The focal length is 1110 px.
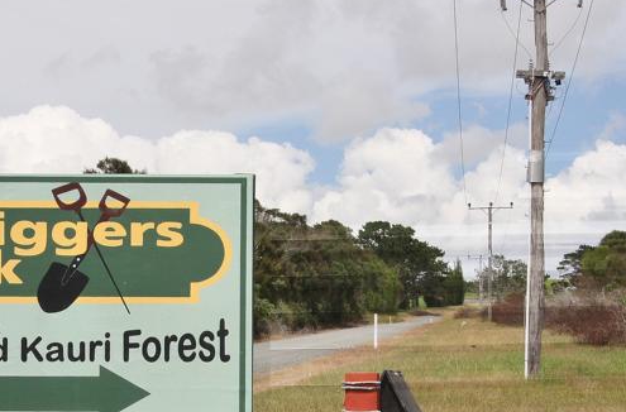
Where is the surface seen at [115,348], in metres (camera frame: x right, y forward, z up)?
(-1.03, 5.71, -0.74)

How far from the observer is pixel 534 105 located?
2371cm

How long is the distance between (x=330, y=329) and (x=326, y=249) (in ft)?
5.72

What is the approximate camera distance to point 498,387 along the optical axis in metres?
21.0

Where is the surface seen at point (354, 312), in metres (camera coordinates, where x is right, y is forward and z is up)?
(0.85, 22.54, -2.18)

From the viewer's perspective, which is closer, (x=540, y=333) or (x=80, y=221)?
(x=80, y=221)

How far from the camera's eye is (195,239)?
5757mm

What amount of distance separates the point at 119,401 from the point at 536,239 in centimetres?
1845

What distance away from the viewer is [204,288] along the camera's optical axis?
5730 millimetres

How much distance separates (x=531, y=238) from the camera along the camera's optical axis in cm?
2324

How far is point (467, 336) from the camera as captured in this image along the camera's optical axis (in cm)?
2488

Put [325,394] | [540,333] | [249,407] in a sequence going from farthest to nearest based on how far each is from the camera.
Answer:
[540,333], [325,394], [249,407]

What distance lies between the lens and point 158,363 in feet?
18.7

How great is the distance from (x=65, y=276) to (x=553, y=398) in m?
14.2

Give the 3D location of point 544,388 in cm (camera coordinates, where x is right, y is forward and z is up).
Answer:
(427, 2049, -338)

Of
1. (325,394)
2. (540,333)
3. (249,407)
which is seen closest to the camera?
(249,407)

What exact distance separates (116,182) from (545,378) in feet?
58.3

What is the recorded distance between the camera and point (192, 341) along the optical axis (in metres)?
5.71

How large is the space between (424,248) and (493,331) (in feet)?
11.2

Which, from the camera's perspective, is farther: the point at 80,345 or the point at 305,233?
the point at 305,233

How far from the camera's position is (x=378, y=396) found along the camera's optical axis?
210 inches

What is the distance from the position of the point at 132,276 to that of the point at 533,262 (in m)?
18.3

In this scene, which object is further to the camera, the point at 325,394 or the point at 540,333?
the point at 540,333
